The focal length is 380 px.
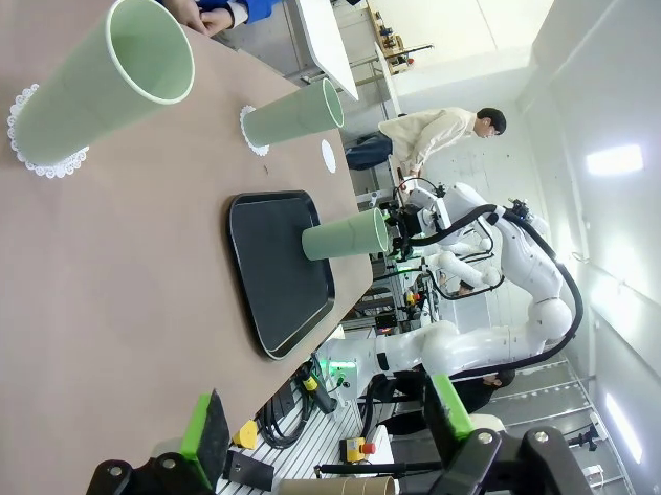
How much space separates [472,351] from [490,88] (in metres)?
3.951

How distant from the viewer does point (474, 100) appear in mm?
4156

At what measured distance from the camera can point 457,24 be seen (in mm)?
4126

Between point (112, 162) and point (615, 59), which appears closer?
point (112, 162)

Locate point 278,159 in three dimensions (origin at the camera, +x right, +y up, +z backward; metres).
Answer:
(-0.102, 0.172, -0.725)

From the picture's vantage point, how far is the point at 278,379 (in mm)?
568

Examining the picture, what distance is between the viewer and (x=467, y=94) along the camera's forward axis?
401.7cm

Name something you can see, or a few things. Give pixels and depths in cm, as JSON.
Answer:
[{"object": "bare white disc", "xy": [329, 155], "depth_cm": 105.8}]

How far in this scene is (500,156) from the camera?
172.75 inches

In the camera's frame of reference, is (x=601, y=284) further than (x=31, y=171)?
Yes

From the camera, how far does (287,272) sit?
0.673m

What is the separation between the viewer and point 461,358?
936 mm

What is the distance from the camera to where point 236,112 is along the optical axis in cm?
59.9

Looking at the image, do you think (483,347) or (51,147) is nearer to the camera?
(51,147)

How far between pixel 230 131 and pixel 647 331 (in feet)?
9.718

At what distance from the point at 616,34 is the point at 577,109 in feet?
3.497

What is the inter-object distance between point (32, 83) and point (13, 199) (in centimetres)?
11.3

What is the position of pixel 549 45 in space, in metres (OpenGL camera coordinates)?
(2.162, 2.004, -2.934)
